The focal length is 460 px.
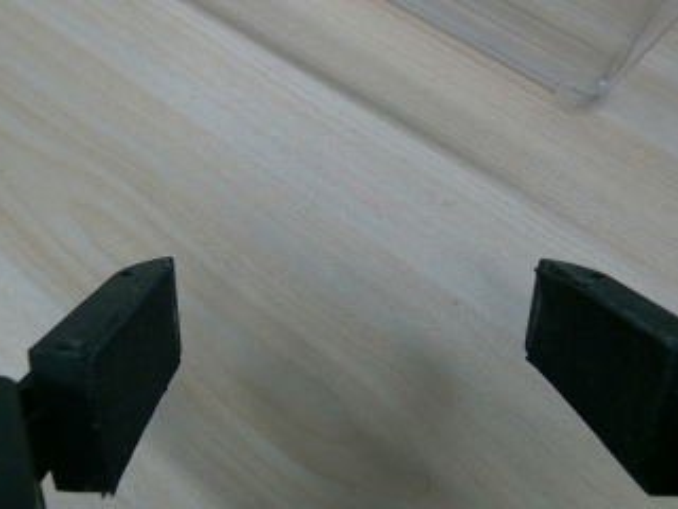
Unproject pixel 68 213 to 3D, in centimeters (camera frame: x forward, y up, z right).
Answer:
(13.3, 1.2, -8.1)

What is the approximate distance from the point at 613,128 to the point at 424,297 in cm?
8.7

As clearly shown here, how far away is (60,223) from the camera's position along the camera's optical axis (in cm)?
13.2

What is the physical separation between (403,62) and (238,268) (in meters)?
0.090

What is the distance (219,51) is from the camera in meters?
0.154

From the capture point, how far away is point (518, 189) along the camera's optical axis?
145 mm

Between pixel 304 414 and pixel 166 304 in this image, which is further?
pixel 304 414

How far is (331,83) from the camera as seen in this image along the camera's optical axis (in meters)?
0.153

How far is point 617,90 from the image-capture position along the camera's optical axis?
0.160 meters

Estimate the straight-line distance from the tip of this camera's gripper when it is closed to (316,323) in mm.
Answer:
22

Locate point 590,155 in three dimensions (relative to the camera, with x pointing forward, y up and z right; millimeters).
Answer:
(151, 31, 80)

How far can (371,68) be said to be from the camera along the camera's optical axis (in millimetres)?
156

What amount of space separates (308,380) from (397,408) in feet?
0.081

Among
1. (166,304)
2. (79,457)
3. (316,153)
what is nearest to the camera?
(79,457)

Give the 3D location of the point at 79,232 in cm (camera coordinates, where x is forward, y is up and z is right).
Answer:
(13.2, 0.7, -7.7)

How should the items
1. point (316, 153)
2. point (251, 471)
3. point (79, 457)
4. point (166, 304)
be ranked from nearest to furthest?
point (79, 457), point (166, 304), point (251, 471), point (316, 153)

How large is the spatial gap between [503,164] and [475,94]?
0.088 ft

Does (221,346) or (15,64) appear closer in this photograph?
(221,346)

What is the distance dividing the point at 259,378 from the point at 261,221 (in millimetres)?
45

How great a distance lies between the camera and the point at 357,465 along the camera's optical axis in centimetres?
11.8

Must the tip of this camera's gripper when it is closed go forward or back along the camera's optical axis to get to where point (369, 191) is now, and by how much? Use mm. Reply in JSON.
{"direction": "forward", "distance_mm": 29}

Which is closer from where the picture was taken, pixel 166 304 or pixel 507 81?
pixel 166 304

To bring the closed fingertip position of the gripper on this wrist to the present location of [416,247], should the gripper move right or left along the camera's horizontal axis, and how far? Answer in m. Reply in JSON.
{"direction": "right", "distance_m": 0.020}

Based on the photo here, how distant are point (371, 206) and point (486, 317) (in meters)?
0.046

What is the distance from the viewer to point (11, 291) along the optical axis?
0.125m

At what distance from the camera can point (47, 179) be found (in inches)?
5.36

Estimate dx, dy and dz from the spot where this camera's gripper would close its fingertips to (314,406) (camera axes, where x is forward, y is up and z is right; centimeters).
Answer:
(0.9, -3.4, -0.9)
